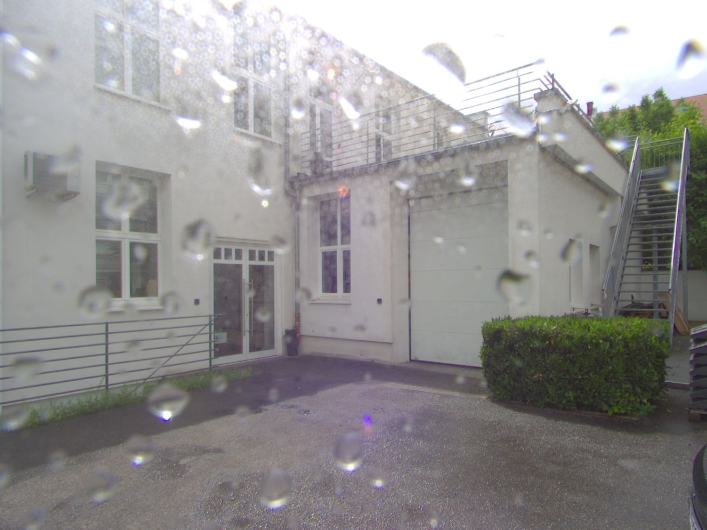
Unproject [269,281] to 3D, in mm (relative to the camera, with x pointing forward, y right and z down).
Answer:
(11542, -2106, 410)

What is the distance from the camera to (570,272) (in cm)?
903

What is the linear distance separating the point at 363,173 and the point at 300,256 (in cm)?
255

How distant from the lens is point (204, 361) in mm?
9168

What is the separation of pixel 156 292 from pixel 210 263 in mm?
1158

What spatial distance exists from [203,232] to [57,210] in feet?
8.56

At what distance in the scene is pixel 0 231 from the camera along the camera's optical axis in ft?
21.6

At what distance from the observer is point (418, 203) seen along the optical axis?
9.94 meters

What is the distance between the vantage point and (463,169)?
8.64 m

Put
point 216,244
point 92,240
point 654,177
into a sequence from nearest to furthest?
1. point 92,240
2. point 216,244
3. point 654,177

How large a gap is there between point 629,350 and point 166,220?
7885mm

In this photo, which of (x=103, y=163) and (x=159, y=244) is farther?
(x=159, y=244)

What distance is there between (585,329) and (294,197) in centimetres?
738

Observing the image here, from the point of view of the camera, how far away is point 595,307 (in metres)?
10.8

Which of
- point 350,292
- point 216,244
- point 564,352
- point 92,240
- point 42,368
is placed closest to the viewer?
point 564,352

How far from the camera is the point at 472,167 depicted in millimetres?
8462

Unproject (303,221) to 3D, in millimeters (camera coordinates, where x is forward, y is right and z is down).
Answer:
(11112, -1216, -1002)

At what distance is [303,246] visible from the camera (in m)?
11.1

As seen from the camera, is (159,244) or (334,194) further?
(334,194)

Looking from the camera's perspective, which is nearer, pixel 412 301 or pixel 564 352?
pixel 564 352

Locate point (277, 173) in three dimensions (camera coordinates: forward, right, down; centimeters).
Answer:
(1090, -180, -205)

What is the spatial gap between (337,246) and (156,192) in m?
4.04

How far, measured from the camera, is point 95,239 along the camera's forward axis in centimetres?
766
